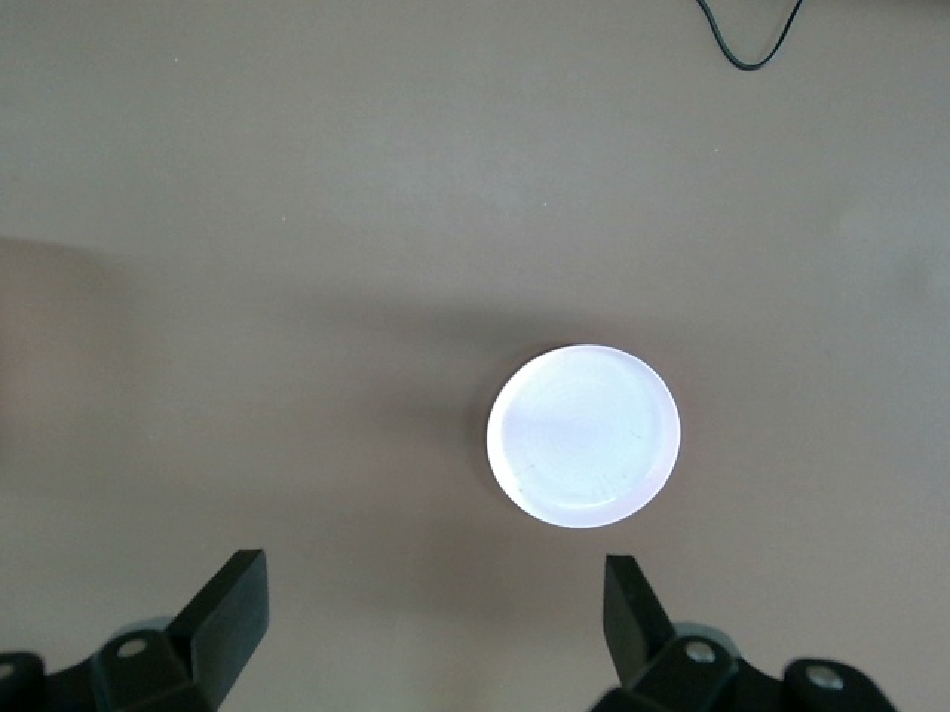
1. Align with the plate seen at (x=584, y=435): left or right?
right
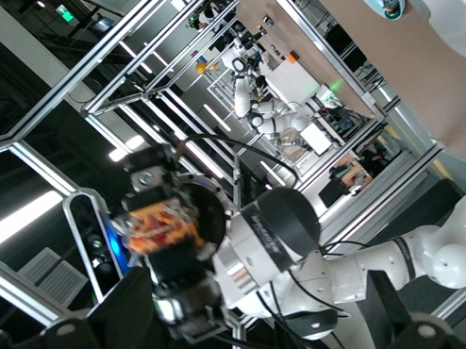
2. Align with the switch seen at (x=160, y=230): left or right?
left
